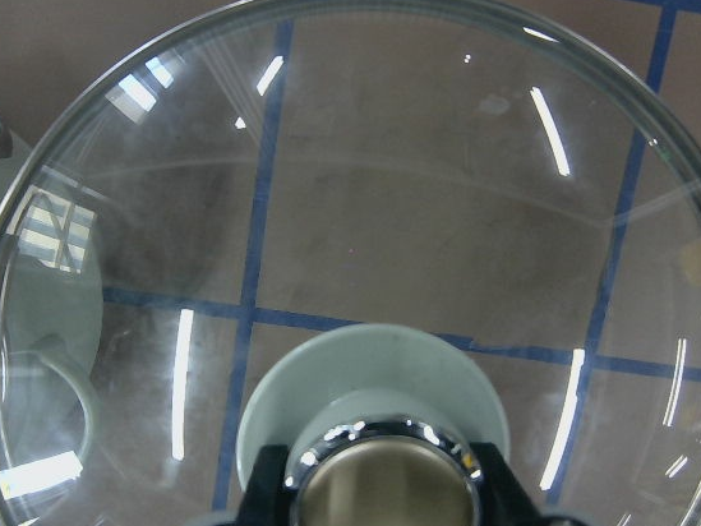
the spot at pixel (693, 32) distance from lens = 37.3 centimetres.
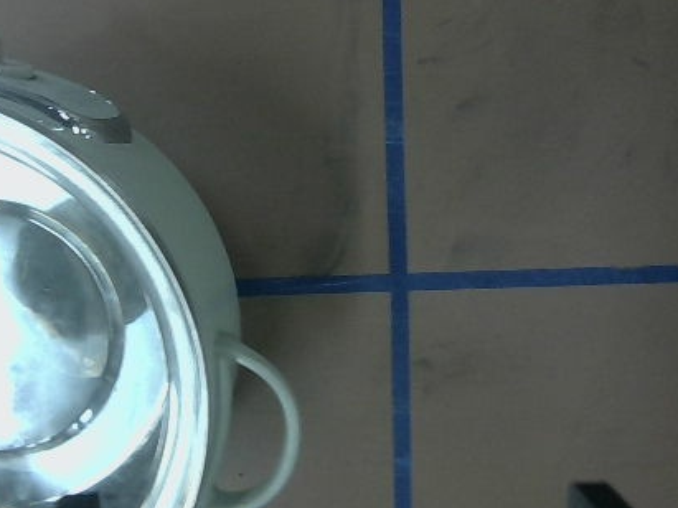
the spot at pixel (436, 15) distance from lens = 39.8 centimetres.
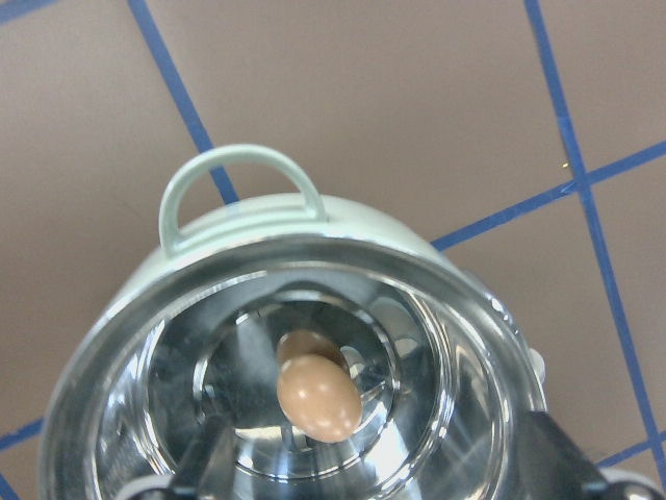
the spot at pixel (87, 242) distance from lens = 31.2 centimetres.
